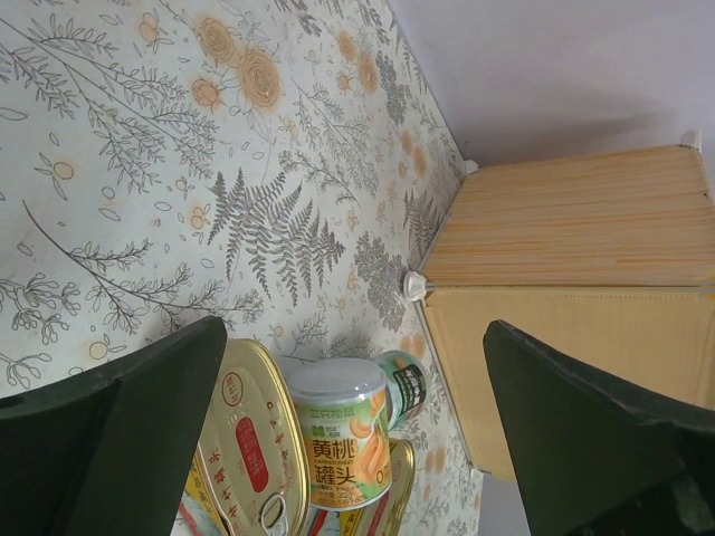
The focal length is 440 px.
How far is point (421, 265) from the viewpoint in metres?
0.55

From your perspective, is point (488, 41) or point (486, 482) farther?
point (486, 482)

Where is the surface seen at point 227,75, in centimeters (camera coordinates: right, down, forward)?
(-8.9, -13.3, 29.0)

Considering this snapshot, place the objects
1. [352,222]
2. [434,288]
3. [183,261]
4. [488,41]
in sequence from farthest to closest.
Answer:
[488,41], [434,288], [352,222], [183,261]

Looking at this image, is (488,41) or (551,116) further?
(551,116)

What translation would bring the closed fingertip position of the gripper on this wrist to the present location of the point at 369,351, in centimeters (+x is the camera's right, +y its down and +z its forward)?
(1.3, 6.1, 29.5)

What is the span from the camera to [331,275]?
389mm

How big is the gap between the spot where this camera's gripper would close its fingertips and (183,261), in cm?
15.2

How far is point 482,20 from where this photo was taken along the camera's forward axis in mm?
520

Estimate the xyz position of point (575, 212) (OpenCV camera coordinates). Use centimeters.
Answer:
(26.0, -7.4, 52.1)

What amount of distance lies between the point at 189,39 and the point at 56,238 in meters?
0.15

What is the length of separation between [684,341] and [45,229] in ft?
1.68

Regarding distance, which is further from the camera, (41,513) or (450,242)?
(450,242)

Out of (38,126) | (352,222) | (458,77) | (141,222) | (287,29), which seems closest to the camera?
(38,126)

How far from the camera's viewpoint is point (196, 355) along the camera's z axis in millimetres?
128

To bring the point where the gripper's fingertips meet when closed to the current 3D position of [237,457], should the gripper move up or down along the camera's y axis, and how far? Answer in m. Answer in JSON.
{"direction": "down", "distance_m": 0.084}

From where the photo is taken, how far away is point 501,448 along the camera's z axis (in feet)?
2.14

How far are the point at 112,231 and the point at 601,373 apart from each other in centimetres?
22.6

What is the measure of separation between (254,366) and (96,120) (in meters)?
0.15

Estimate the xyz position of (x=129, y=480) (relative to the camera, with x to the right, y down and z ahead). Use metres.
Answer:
(-0.050, 0.045, 0.093)

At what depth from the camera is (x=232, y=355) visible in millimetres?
239

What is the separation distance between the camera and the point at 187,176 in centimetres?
26.2

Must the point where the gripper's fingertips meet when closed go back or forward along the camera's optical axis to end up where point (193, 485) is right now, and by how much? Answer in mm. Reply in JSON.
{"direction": "forward", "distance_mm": 77}

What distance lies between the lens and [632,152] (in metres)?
0.59

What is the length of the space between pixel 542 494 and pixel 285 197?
0.919 ft

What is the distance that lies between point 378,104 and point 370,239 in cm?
14.9

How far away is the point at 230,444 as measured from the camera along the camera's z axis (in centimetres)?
23.8
